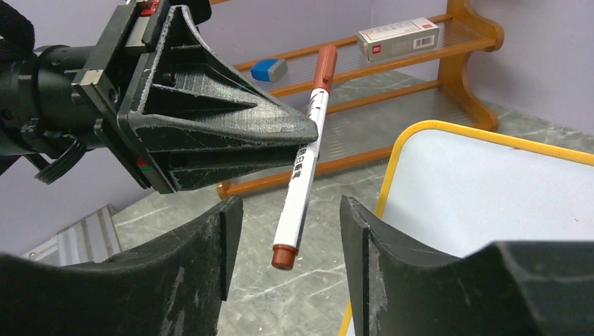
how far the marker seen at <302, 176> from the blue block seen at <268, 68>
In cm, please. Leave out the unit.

38.5

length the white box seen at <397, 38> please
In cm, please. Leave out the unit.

12.2

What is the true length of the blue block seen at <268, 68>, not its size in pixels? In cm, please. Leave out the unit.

6.1

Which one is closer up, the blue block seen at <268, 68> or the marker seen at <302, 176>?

marker

